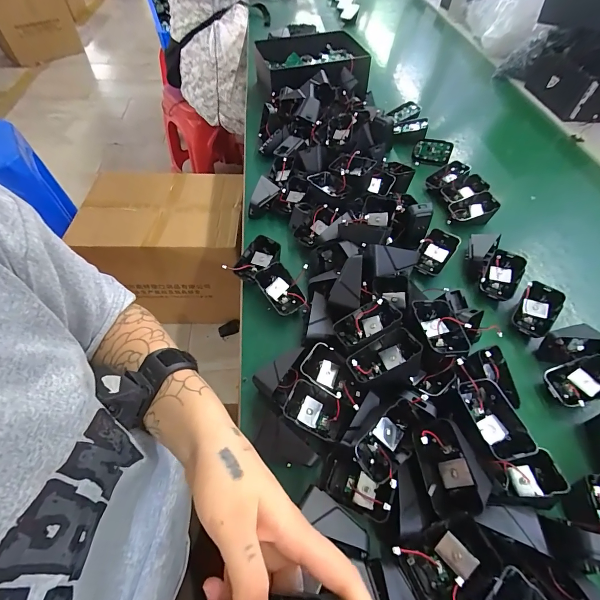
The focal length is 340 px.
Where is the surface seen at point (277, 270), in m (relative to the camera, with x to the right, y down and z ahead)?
(-0.029, -0.039, 0.449)

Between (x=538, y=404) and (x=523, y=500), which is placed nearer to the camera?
(x=523, y=500)

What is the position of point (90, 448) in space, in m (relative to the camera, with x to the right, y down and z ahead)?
(-0.130, 0.093, 0.210)

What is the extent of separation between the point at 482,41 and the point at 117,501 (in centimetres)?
142.9

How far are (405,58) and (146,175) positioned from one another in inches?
46.56

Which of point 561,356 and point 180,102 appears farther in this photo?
point 180,102

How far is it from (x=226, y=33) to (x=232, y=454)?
135.7 cm

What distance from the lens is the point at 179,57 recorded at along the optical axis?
1.166 metres

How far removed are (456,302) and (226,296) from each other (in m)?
0.849

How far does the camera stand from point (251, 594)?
0.596ft

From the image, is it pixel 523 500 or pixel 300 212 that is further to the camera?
pixel 300 212

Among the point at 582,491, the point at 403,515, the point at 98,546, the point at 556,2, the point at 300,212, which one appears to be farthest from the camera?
the point at 556,2

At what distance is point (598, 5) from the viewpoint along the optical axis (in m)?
0.854

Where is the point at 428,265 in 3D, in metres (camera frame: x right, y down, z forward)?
(0.182, -0.049, 0.481)

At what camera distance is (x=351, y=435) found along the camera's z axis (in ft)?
1.040

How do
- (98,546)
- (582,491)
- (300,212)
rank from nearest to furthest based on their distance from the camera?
1. (98,546)
2. (582,491)
3. (300,212)

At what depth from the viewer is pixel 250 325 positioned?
1.432ft

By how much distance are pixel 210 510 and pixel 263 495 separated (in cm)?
3.2

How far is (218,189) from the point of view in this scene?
115.4cm

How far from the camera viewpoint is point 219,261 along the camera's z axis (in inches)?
39.36

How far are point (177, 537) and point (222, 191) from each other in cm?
100.8

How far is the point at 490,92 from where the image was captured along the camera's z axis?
1003mm

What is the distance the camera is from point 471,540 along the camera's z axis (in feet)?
0.869
